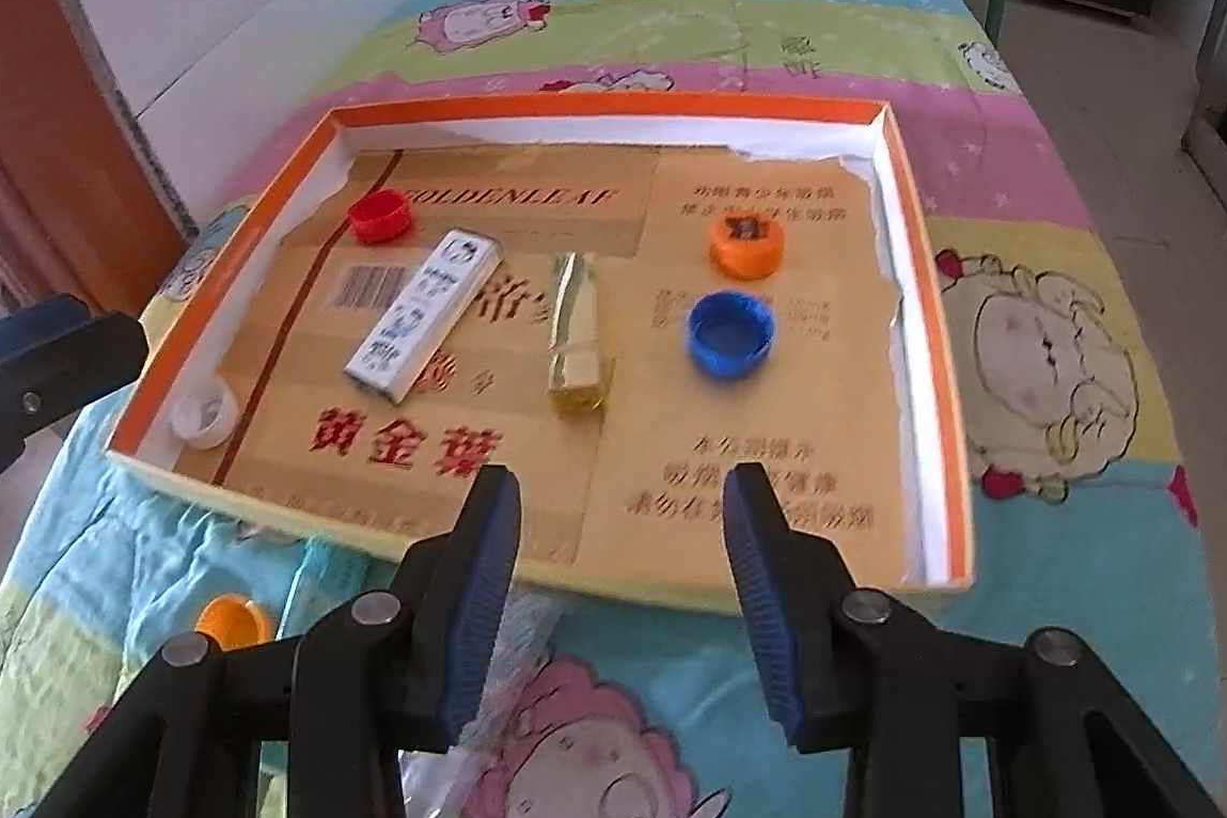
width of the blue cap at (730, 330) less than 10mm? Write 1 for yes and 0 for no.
0
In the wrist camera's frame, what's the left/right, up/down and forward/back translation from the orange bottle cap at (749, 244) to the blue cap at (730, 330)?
10mm to the left, 33mm down, 17mm back.
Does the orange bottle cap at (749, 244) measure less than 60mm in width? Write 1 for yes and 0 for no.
1
